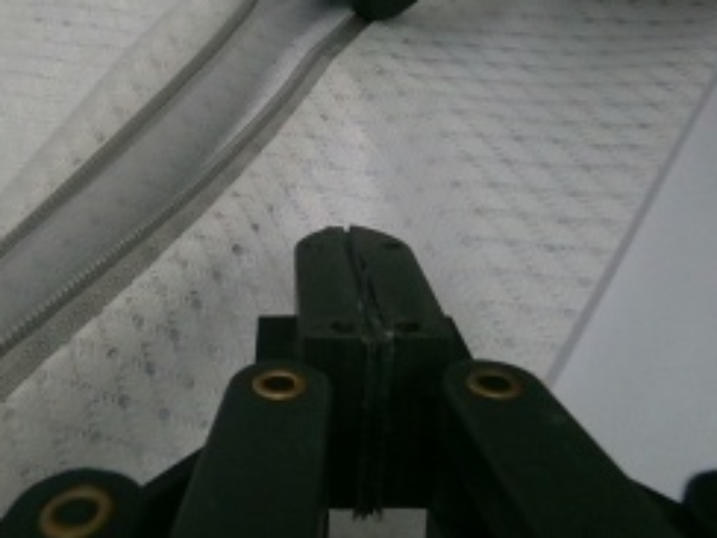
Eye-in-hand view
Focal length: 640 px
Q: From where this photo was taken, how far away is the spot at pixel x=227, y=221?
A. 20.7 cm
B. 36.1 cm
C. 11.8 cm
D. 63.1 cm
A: C
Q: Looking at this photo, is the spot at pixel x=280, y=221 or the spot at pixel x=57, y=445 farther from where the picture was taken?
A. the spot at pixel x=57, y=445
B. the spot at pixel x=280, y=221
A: B
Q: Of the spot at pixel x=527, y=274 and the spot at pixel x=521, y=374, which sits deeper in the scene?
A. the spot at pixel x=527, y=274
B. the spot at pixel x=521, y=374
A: A
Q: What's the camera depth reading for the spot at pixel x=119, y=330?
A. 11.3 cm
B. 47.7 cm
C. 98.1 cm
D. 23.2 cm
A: A
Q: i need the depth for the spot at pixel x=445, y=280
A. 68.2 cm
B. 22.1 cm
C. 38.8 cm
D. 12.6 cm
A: D
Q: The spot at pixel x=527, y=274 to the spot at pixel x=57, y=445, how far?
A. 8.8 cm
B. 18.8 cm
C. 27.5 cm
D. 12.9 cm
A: A
